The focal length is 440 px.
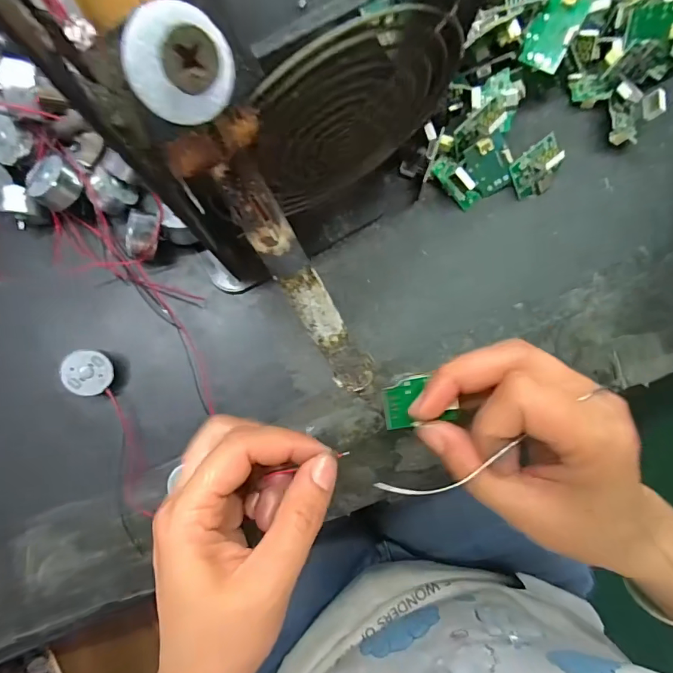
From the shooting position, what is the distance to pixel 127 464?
9.07 inches

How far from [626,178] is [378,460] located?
216 millimetres

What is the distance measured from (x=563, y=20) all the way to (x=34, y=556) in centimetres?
39.0

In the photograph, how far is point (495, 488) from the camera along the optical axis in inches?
7.22

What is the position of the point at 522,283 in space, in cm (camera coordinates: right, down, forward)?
(10.7, -3.0, 25.5)

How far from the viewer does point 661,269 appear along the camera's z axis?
0.843ft

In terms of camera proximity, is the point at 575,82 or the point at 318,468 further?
the point at 575,82

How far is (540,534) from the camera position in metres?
0.18

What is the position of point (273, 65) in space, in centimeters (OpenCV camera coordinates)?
(-1.8, -7.6, 12.9)

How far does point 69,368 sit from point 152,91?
0.18 m

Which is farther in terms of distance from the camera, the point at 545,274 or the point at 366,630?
the point at 366,630

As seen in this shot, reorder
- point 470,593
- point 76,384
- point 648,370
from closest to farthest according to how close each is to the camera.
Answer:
point 76,384 → point 648,370 → point 470,593

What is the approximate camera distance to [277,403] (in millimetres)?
240

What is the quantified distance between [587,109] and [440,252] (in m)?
0.12

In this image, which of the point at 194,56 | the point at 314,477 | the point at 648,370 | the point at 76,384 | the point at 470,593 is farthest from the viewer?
the point at 470,593

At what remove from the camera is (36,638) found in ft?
0.75

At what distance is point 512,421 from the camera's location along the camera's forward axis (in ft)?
0.54

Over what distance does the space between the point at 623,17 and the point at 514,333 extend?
0.17 m

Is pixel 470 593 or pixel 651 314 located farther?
pixel 470 593

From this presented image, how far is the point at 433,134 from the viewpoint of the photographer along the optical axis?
0.23 m

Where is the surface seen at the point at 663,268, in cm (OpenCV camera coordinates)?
(18.8, -3.8, 25.7)

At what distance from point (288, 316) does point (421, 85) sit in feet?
0.42

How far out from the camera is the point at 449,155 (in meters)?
0.25
